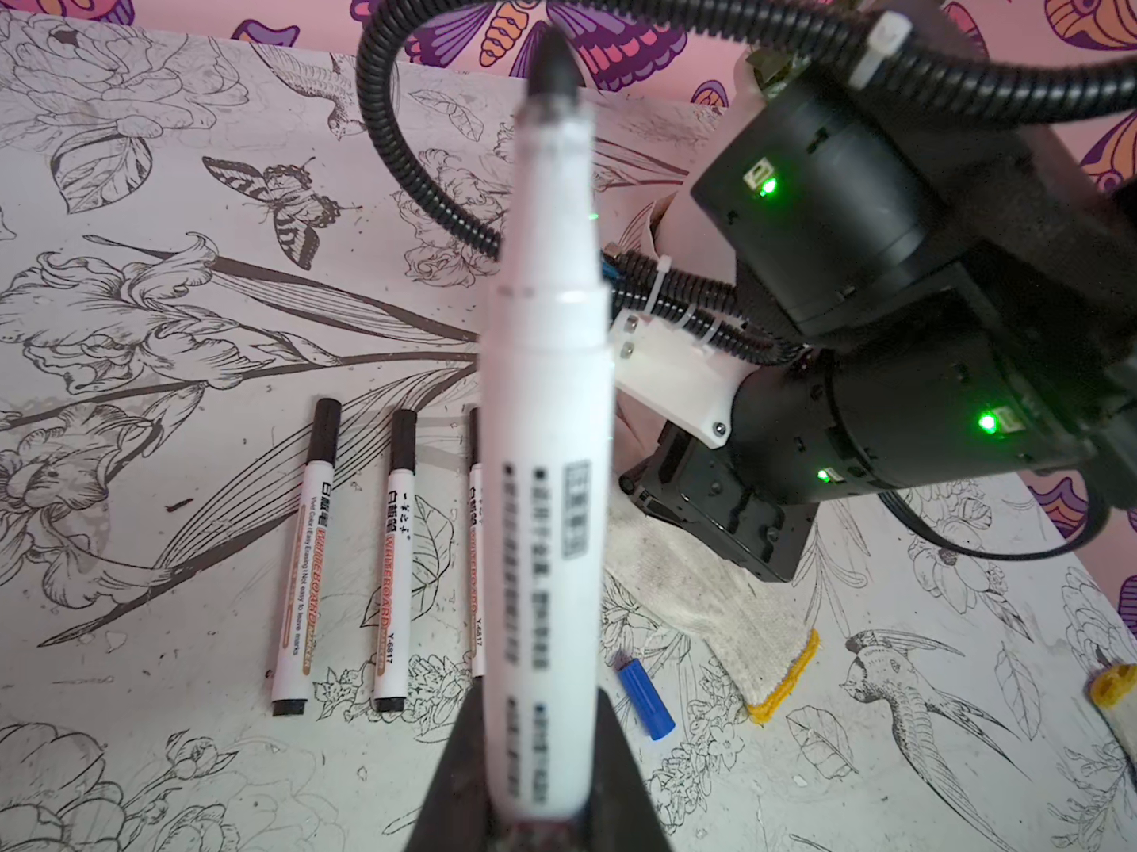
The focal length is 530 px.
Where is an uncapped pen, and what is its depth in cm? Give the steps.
Location: (549, 444)
Edges: (484, 464), (610, 464)
Apparent size = 610 − 484 = 126 px
Physical size ≈ 1.2 cm
Distance from the camera = focal length × physical size / apparent size = 530 × 1.2 / 126 = 5.0 cm
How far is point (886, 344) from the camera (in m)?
0.167
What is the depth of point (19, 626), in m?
0.203
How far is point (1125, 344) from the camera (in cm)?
11.9
